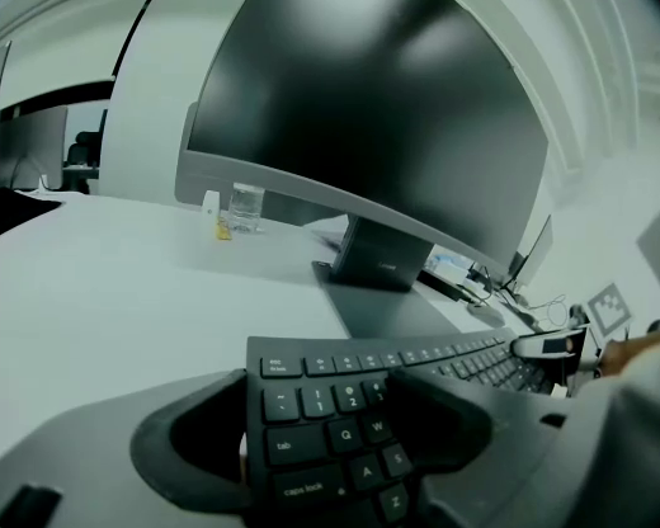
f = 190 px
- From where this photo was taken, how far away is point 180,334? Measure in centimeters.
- 12.5cm
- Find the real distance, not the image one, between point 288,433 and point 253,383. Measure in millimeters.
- 29mm
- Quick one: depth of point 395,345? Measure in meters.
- 0.120m
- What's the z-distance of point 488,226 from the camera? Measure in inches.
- 9.7in
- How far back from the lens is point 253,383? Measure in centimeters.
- 7.9cm
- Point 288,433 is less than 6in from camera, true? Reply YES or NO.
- YES
